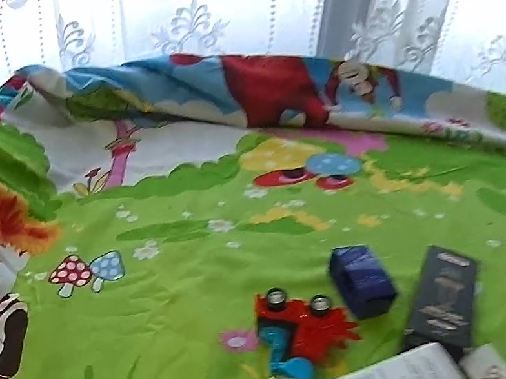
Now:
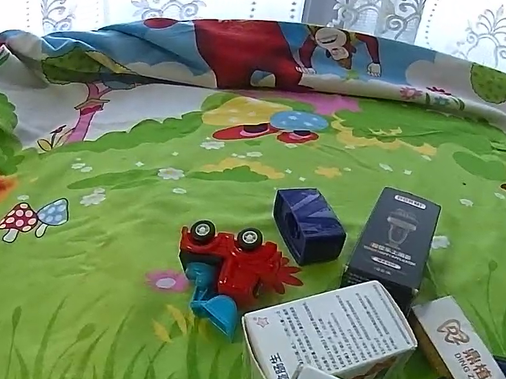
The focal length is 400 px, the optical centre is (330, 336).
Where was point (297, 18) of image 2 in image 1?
[316, 48]
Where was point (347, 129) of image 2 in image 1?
[379, 172]
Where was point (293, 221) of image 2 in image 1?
[349, 279]
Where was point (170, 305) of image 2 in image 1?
[245, 364]
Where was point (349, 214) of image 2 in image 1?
[394, 266]
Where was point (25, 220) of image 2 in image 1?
[78, 273]
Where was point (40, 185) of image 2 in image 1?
[87, 236]
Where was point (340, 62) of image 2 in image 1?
[364, 97]
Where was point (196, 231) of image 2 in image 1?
[270, 298]
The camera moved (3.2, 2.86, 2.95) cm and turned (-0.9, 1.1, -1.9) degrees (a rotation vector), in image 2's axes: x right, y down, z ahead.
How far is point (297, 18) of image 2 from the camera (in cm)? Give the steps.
In image 1: (316, 48)
Lens distortion: too large to triangulate
Depth by eye ≈ 44.9 cm
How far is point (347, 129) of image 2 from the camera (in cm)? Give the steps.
In image 1: (379, 172)
Lens distortion: too large to triangulate
Depth by eye ≈ 34.9 cm
